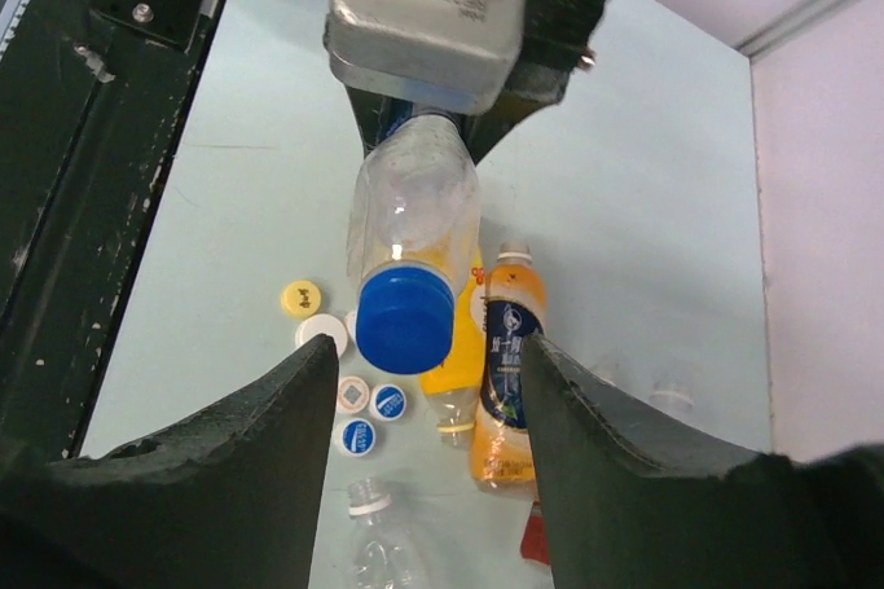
Which way, right or left in the camera view, would the yellow cap seen at (300, 298) need to slide to close the horizontal gap with the yellow bottle seen at (453, 381)?
Answer: Right.
If the gripper were lined up over the yellow cap seen at (300, 298) but meant to reach the yellow bottle seen at (453, 381), which way should it shift in the image, right or left?
Answer: Right.
